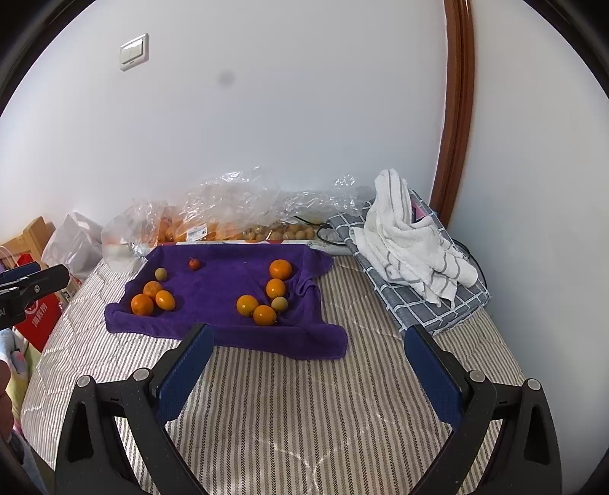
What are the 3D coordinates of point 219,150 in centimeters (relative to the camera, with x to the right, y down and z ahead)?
(-21.4, -26.0, 48.6)

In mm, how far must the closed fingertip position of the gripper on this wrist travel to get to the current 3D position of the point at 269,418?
178

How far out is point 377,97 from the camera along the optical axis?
434mm

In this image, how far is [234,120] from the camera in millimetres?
448

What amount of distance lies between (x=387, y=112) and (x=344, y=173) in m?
0.193

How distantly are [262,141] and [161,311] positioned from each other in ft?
1.365

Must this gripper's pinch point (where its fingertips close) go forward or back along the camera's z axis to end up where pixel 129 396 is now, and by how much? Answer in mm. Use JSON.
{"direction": "back", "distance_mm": 80}

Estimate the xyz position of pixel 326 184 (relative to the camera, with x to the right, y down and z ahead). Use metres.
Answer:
(0.044, -0.185, 0.561)

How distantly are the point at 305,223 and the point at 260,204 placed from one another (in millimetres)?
113

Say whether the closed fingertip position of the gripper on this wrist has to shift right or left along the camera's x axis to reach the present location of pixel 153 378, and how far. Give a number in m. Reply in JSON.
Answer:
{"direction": "left", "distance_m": 0.055}

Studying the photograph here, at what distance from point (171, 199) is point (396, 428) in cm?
68.3

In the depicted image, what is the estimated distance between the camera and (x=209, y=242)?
18.56 inches

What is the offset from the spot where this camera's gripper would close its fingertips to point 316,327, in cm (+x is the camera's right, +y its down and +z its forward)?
(0.8, 5.1, 16.3)

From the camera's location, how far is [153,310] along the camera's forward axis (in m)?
0.337

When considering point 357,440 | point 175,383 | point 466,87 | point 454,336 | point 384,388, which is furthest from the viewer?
point 466,87

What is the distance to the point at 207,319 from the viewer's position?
33.5 cm

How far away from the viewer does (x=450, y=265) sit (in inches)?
13.63

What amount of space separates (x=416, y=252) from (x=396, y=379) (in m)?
0.200

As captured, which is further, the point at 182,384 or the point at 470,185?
the point at 470,185

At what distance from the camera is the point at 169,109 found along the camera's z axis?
15.86 inches

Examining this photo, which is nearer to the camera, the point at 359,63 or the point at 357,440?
the point at 357,440

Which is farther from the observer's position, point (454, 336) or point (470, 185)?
point (470, 185)

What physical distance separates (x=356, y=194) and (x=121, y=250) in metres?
0.584

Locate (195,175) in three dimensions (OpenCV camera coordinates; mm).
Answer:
(-284, -211, 514)

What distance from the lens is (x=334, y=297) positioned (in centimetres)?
38.9

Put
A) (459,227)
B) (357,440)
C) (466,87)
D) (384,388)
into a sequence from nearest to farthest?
(357,440)
(384,388)
(466,87)
(459,227)

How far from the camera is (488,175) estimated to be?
1.305 ft
